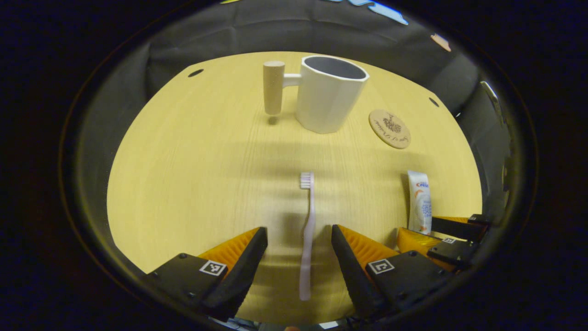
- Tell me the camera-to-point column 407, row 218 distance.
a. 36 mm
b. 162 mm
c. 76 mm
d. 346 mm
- b
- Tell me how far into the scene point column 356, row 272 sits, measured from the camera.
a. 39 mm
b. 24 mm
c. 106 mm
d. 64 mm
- d
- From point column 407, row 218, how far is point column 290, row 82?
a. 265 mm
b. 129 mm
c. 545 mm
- a
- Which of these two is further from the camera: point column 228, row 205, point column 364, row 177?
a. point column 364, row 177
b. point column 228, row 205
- a
